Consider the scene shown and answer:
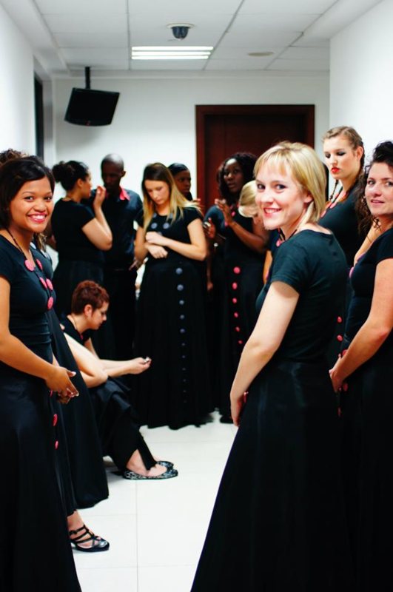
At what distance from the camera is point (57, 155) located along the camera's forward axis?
741 centimetres

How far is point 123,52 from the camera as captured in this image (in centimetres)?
632

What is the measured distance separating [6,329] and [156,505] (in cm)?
174

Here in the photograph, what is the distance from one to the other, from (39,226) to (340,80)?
3756 mm

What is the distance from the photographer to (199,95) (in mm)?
7531

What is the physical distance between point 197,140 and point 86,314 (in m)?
4.16

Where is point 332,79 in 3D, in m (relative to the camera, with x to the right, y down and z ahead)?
(1.00, -1.58, 5.61)

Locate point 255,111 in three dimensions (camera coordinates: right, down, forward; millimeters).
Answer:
(587, -1832, 7609)

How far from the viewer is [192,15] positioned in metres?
5.00

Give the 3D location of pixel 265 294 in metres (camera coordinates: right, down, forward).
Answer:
(0.18, 0.00, 2.05)

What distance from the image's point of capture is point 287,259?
1.96m

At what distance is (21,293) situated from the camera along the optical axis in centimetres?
211

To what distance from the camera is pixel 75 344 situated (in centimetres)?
368

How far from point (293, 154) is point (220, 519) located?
1003mm

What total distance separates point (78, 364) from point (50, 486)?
1.53 m

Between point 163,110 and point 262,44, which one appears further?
point 163,110

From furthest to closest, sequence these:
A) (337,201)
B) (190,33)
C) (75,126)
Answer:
1. (75,126)
2. (190,33)
3. (337,201)

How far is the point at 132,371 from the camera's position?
3.89m

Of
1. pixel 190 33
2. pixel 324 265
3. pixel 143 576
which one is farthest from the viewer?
pixel 190 33

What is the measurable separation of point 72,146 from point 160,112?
0.92 m

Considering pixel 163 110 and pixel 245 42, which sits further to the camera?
pixel 163 110

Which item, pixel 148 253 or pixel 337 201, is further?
pixel 148 253

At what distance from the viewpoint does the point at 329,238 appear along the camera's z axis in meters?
2.03
